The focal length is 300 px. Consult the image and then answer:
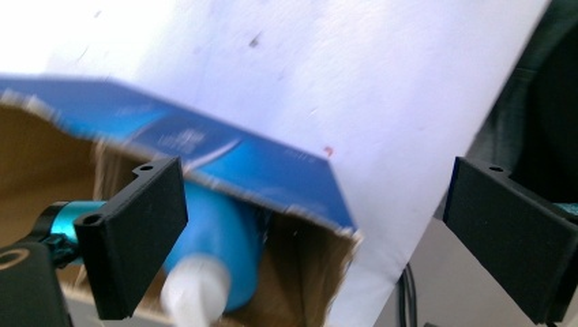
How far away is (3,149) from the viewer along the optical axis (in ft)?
0.710

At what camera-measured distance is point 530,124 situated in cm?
36.1

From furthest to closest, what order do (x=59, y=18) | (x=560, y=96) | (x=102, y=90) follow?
1. (x=560, y=96)
2. (x=59, y=18)
3. (x=102, y=90)

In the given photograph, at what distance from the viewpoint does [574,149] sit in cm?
31.9

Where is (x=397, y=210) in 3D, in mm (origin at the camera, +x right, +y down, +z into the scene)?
(126, 55, 345)

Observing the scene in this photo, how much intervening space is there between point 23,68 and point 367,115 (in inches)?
14.08

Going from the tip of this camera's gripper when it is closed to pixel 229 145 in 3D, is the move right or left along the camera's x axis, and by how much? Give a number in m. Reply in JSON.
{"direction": "left", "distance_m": 0.057}

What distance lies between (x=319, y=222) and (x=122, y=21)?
0.280 meters

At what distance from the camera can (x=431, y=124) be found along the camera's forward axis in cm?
31.9

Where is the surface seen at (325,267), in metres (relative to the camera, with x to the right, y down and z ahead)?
(0.026, 0.076, 0.215)

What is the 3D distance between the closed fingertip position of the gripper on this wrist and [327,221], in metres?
0.061

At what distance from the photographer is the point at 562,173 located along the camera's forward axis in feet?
1.074

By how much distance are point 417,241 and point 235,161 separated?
0.265 metres

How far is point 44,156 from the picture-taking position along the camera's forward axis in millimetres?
253

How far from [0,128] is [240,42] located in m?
0.203

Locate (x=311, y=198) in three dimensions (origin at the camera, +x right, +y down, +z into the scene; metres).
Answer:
(0.014, 0.022, 0.192)

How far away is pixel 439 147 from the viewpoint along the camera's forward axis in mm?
326

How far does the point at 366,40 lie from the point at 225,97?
0.154 meters

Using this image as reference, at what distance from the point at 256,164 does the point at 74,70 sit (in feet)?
0.769

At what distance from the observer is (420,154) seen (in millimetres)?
328

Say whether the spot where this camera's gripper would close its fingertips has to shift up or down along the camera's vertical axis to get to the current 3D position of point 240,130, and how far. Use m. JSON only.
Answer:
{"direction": "up", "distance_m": 0.042}

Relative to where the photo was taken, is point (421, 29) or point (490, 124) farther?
point (490, 124)

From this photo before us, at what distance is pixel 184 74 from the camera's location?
0.302 meters

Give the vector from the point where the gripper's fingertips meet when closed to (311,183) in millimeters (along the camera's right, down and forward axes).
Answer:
(7, 7, 112)

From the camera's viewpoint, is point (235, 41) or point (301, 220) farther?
point (301, 220)

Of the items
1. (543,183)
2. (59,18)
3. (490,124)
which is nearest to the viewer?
(59,18)
